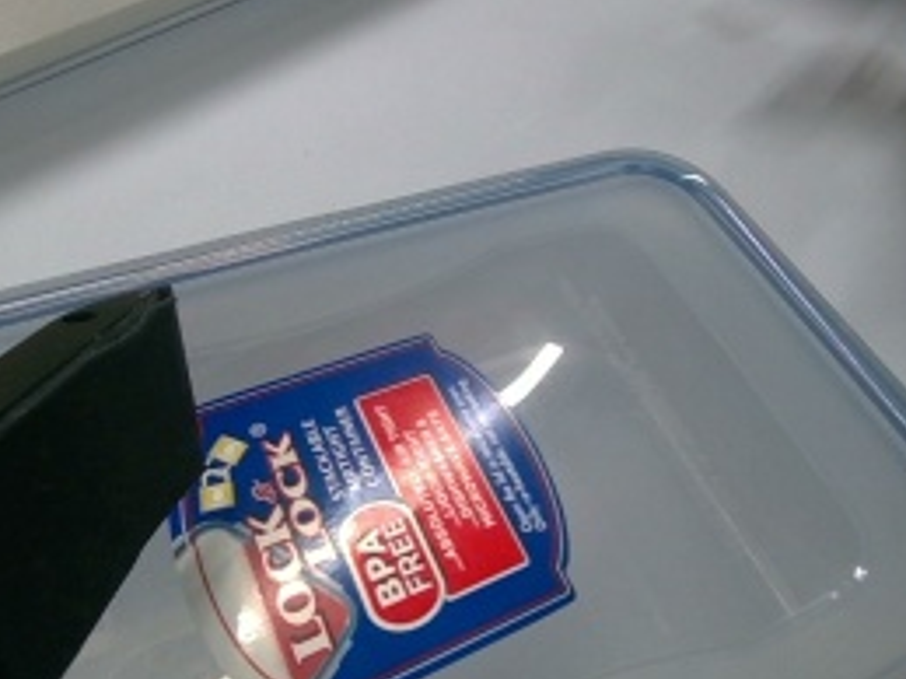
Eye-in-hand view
Edge to edge, the blue-and-red label located at column 365, row 523 spans 8.9 cm.
Relative to the camera, the blue-and-red label located at column 365, row 523 sits at a depth of 18.4 cm.
The container located at column 550, row 414 is at a depth of 21.1 cm.
